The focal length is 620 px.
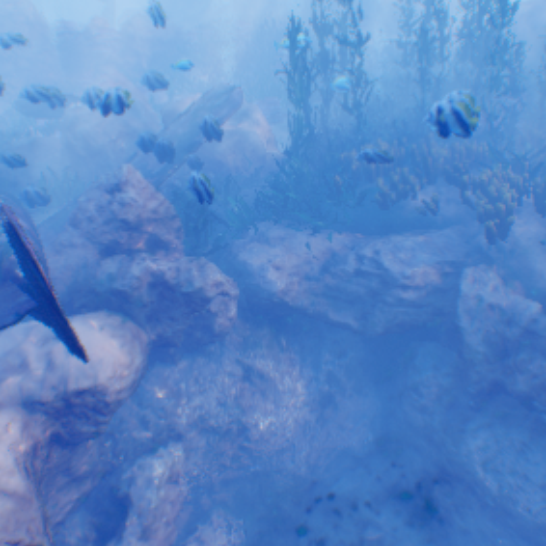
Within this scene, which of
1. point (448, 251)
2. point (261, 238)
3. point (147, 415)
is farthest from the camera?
point (261, 238)

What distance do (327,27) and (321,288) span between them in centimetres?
800

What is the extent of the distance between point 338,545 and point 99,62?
68.8 feet

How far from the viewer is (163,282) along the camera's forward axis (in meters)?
10.6

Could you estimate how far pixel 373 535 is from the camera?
44.9 feet

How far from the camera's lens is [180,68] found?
12931 mm

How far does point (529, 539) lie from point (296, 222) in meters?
7.72

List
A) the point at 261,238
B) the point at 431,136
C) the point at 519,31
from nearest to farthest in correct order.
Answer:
1. the point at 261,238
2. the point at 431,136
3. the point at 519,31

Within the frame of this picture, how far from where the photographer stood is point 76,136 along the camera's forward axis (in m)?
17.6

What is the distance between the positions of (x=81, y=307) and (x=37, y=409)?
255 centimetres

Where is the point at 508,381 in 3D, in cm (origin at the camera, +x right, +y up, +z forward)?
(429, -193, 1141)

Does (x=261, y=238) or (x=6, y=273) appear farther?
(x=261, y=238)

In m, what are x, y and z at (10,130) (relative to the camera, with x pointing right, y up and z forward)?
(-10.32, 5.69, 23.98)

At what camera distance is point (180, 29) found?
26.4 metres

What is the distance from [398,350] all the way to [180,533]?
18.7ft

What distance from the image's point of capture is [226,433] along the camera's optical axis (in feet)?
39.1

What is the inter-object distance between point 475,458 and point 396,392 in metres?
2.14

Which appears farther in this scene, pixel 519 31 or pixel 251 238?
pixel 519 31

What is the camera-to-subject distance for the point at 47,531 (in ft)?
24.9

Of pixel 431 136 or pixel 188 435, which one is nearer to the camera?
pixel 188 435

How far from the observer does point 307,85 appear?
14469 millimetres

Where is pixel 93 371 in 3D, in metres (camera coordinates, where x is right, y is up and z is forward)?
(-2.55, -1.36, 8.92)

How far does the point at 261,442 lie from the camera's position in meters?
12.3
